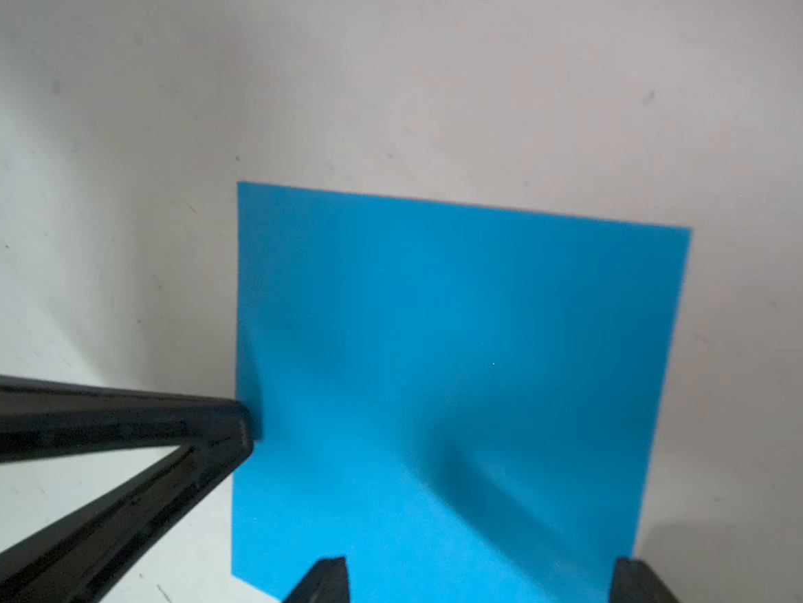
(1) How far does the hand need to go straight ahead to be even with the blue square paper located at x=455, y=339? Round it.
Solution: 4 cm
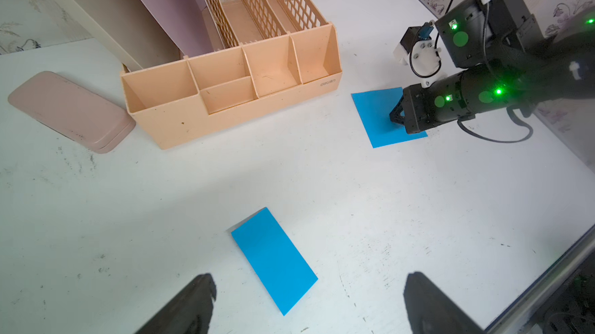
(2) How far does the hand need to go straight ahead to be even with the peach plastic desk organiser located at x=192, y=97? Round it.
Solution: 24 cm
